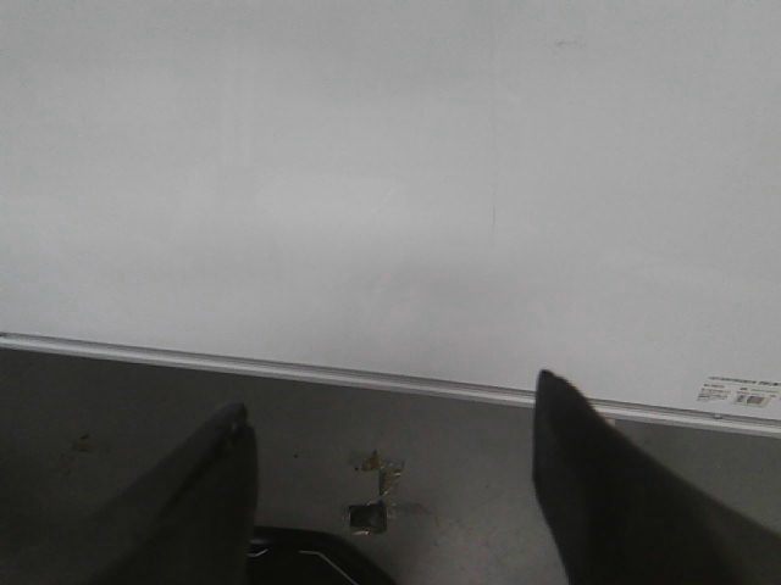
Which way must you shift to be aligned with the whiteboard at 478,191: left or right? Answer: Right.
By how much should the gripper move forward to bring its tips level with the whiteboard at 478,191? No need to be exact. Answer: 22 cm.
